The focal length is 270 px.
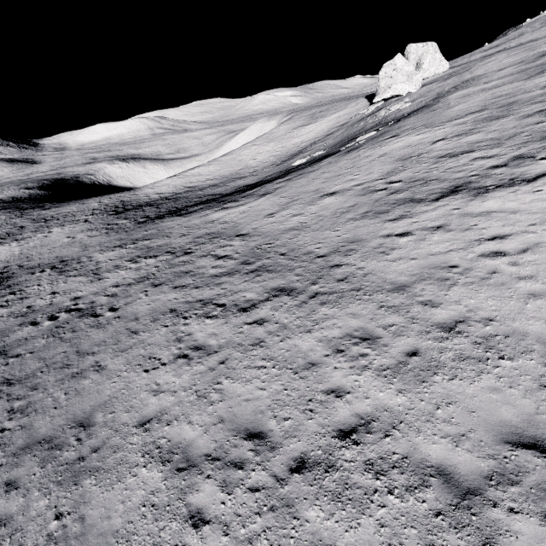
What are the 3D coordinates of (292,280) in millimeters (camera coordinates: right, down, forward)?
(843, 319, 11992)

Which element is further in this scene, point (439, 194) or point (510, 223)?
point (439, 194)

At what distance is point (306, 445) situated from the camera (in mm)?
6320

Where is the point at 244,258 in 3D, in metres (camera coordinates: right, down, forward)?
(-1.60, -0.83, 15.26)

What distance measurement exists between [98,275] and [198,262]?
8.57 m

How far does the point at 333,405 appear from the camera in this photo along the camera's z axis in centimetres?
693

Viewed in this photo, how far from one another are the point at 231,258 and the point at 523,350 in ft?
41.6

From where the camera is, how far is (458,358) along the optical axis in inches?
272

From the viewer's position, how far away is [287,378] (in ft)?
26.2

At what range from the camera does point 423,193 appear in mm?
14203

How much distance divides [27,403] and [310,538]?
10.9 m

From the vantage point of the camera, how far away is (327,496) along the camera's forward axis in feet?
17.8

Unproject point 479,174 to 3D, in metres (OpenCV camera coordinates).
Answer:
(10.32, -4.93, 13.67)

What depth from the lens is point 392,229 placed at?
12.6 metres

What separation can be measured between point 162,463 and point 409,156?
21.1m

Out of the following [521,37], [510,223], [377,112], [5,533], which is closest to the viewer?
[5,533]

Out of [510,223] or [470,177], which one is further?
[470,177]

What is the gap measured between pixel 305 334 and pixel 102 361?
8364 millimetres

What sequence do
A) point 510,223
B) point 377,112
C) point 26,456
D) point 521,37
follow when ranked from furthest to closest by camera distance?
1. point 521,37
2. point 377,112
3. point 510,223
4. point 26,456

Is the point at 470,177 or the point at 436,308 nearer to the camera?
the point at 436,308

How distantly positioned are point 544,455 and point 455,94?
36.3 meters

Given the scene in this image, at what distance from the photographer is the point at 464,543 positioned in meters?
4.43

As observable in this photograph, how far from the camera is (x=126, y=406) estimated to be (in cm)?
879
